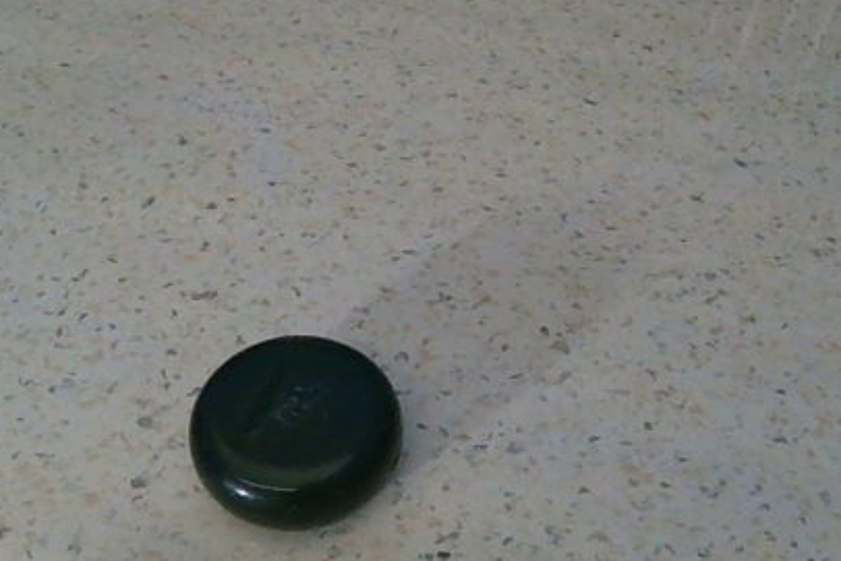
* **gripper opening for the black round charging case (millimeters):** 48
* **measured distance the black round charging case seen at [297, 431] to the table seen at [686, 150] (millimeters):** 177
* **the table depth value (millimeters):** 279
